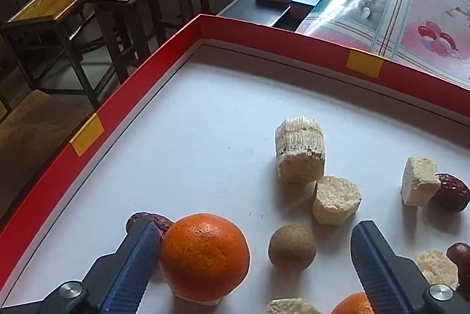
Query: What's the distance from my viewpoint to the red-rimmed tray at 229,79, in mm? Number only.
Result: 239
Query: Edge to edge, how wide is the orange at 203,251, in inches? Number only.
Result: 1.3
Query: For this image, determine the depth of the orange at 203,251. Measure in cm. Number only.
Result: 10.9
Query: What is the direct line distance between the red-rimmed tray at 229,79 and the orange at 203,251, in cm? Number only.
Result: 15.5
